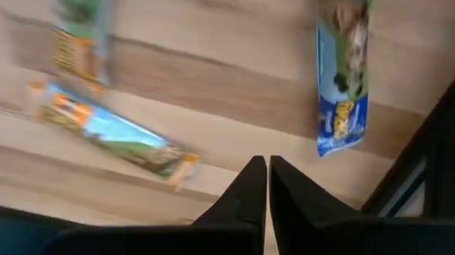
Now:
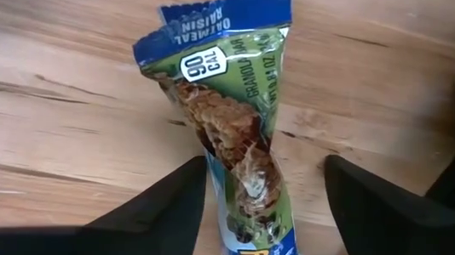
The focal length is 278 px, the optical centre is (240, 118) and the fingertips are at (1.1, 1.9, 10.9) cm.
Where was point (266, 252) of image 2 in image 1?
[352, 104]
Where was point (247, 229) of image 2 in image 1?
[346, 82]
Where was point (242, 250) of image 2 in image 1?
[339, 101]
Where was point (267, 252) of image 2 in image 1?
[352, 105]
